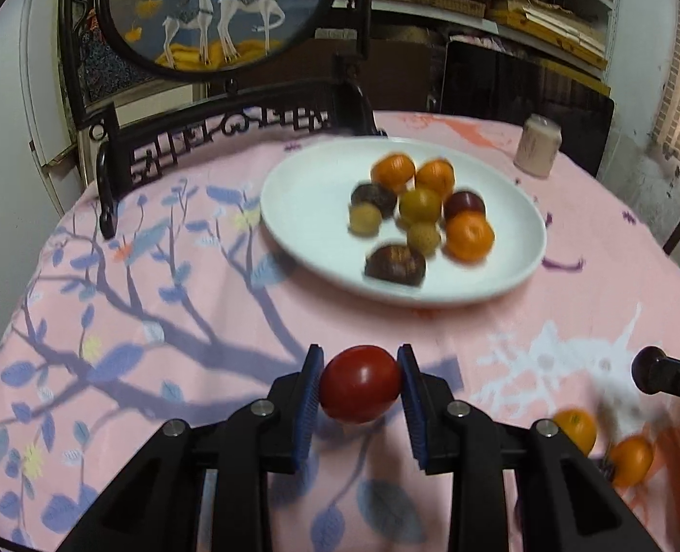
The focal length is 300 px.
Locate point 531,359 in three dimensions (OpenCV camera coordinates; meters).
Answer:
(0.131, 0.058, 0.169)

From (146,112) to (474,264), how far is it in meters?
1.208

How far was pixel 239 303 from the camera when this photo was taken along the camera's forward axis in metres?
0.199

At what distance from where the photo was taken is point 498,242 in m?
0.240

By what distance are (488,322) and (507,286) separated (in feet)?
0.118

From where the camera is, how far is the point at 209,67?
0.869 feet

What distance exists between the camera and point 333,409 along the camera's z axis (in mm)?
104

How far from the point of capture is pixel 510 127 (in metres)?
0.545

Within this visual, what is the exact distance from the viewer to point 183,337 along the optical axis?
179 millimetres

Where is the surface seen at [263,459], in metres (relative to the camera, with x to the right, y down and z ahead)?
(-0.020, 0.047, 0.064)

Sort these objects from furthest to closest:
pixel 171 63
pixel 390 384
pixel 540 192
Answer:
1. pixel 540 192
2. pixel 171 63
3. pixel 390 384

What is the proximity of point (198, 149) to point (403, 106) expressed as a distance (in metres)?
0.887

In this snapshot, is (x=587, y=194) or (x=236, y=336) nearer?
(x=236, y=336)

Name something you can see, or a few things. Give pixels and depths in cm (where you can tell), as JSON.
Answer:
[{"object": "dark carved chair", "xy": [232, 128], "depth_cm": 34.2}, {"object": "white plate", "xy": [309, 201], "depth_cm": 27.3}, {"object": "red tomato", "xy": [359, 384], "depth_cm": 10.1}, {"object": "round painted screen", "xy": [212, 11]}, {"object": "pale can", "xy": [537, 152], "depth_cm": 34.6}]

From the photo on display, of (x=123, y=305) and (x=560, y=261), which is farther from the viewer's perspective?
(x=560, y=261)

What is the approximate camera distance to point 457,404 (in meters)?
0.077

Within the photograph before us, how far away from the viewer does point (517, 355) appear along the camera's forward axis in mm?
172

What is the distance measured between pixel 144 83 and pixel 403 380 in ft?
4.429
